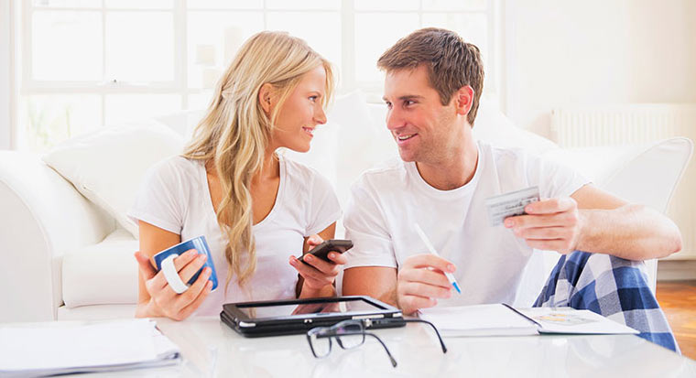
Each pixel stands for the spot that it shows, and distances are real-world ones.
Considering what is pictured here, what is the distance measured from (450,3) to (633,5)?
3.41 feet

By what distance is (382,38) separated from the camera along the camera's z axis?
3680 mm

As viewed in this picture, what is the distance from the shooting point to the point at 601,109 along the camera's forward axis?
367cm

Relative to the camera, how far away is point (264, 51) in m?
1.44

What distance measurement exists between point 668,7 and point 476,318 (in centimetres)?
352

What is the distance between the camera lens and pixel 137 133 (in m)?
2.26

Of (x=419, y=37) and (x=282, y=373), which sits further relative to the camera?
(x=419, y=37)

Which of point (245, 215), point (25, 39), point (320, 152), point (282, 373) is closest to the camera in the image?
point (282, 373)

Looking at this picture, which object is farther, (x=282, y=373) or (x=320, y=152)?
(x=320, y=152)

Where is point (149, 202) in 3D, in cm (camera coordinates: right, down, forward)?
(-39, 3, 133)

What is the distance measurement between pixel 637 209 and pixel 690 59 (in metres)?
2.93

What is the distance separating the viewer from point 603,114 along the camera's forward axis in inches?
144

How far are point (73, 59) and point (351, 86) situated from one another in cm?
144

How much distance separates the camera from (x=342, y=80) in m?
3.62

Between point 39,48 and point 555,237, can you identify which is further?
point 39,48

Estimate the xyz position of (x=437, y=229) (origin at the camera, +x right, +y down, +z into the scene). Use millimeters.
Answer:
(191, 86, 1450)

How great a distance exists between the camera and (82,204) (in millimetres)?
2109

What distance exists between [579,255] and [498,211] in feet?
1.18

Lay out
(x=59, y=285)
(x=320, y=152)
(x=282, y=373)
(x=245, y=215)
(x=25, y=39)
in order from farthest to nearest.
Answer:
(x=25, y=39) → (x=320, y=152) → (x=59, y=285) → (x=245, y=215) → (x=282, y=373)

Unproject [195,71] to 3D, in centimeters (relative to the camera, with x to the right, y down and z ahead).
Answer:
(-80, -61, 356)

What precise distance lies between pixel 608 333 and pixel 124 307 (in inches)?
53.7

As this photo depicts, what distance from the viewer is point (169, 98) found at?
359cm

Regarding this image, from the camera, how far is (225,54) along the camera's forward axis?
3.14 meters
